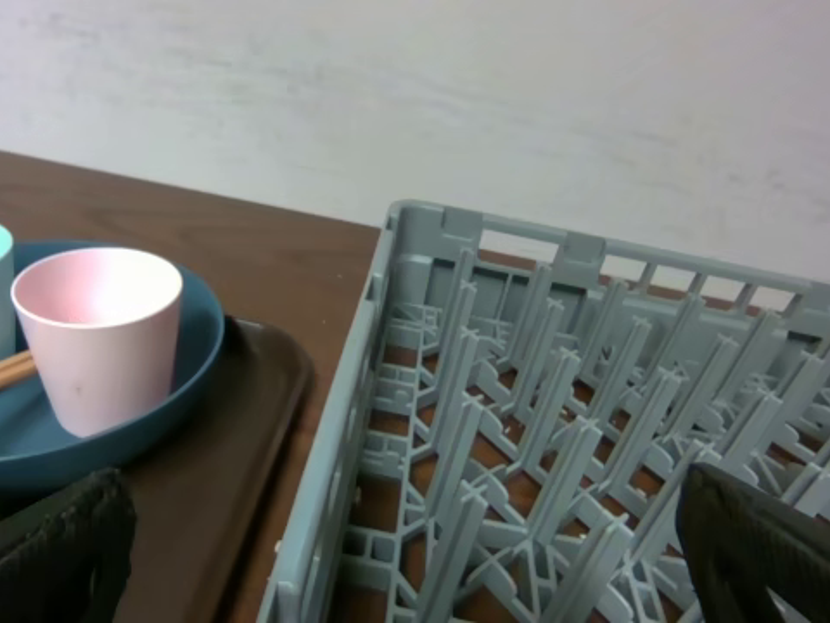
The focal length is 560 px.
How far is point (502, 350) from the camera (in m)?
0.42
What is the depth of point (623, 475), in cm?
32.1
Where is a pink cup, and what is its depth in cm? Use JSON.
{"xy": [95, 295], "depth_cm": 30.3}
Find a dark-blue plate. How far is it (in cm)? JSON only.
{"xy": [0, 442], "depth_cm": 28.3}
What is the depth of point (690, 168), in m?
0.55
